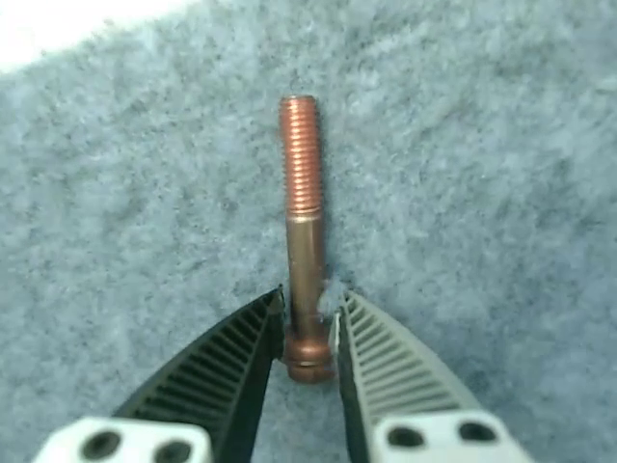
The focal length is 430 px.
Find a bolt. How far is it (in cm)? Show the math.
Pixel: (302, 222)
Edges: (296, 96), (309, 382)
Apparent size = sqrt((309 - 296)^2 + (382 - 96)^2) = 286 px
Actual size: about 7.3 cm
Distance = focal length * actual size / apparent size = 430 * 7.3 / 286 = 11.0 cm
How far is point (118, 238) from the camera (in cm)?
12.3
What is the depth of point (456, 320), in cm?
12.5
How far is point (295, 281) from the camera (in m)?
0.112
